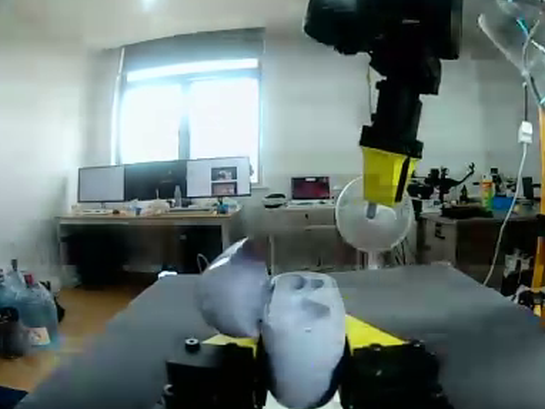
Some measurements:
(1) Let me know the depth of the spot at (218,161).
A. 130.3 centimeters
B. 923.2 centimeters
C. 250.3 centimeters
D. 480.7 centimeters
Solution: C. 250.3 centimeters
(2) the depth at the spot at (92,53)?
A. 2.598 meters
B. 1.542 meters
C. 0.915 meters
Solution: A. 2.598 meters
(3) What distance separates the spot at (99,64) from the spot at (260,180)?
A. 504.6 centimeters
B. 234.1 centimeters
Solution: B. 234.1 centimeters
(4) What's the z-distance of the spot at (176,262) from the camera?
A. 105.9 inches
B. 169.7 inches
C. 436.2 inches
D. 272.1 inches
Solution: A. 105.9 inches
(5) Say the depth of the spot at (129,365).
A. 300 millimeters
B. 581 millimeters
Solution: A. 300 millimeters
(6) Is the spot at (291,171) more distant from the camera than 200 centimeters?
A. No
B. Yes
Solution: B. Yes
